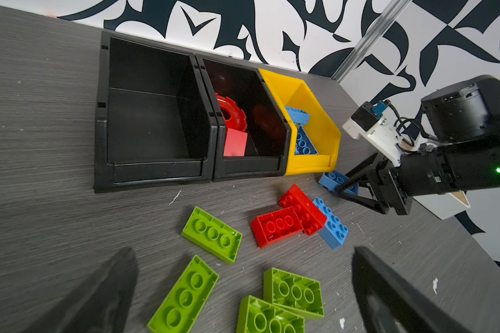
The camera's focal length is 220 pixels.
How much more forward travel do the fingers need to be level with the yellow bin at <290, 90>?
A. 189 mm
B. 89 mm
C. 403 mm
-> C. 403 mm
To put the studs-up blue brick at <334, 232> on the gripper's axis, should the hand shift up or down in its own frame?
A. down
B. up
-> A. down
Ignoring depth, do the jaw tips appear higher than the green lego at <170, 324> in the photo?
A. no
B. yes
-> B. yes
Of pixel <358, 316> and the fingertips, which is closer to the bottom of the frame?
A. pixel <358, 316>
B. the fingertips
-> A. pixel <358, 316>
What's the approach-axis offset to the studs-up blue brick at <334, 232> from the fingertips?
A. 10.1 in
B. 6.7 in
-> B. 6.7 in
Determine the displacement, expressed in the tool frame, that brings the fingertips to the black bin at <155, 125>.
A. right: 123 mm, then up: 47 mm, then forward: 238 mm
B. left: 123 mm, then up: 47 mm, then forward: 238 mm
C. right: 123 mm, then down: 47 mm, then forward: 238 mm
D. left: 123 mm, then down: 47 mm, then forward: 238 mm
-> D. left: 123 mm, then down: 47 mm, then forward: 238 mm
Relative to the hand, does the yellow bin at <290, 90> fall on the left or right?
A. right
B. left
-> A. right
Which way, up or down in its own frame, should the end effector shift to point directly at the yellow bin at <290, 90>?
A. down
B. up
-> A. down
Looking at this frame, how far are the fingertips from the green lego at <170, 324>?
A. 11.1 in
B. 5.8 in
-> B. 5.8 in
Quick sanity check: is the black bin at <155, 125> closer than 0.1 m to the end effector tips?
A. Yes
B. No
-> B. No
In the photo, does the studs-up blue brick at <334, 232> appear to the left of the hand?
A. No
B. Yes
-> A. No
